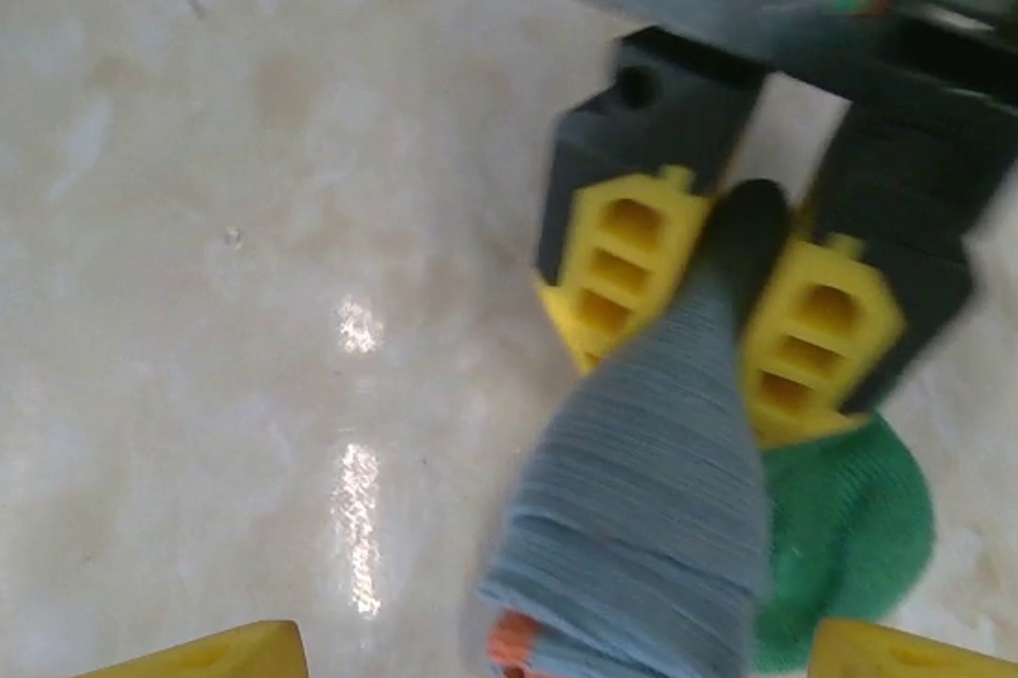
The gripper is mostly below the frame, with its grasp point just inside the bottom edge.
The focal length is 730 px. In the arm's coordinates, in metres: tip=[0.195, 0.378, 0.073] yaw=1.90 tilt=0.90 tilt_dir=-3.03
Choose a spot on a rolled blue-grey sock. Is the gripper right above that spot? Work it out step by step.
Rolled blue-grey sock: at (656, 524)
Spot straight below the gripper: (514, 669)
Gap right in the picture ≈ 0.020 m
Gap up in the picture ≈ 0.021 m
Picture right, in the arm's axes = (cos(yaw), sin(yaw)) = (cos(1.90), sin(1.90)) = (-0.323, 0.946)
Picture up, in the arm's axes = (-sin(yaw), cos(yaw)) = (-0.946, -0.323)
Move = gap right × picture right + gap up × picture up = 0.020 × (-0.323, 0.946) + 0.021 × (-0.946, -0.323) = (-0.026, 0.012) m
Target = tip + move = (0.195, 0.378) + (-0.026, 0.012) = (0.169, 0.390) m
Length of the move = √((-0.026)² + 0.012²) = 0.029 m
Lined up (within 0.02 m)? 0.029 ≥ 0.02, so no
